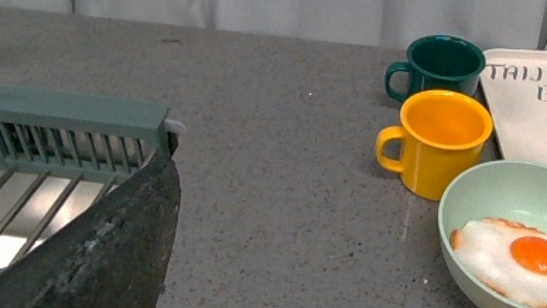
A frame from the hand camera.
Query: Would shifting the gripper to the left, as the camera sees it, shrink its sideways misalignment with the fried egg located at (523,263)?
Result: No.
Query: The fried egg located at (523,263) would fall on which page of a book spread, right or left, if the image is printed as-is?
Result: Right.
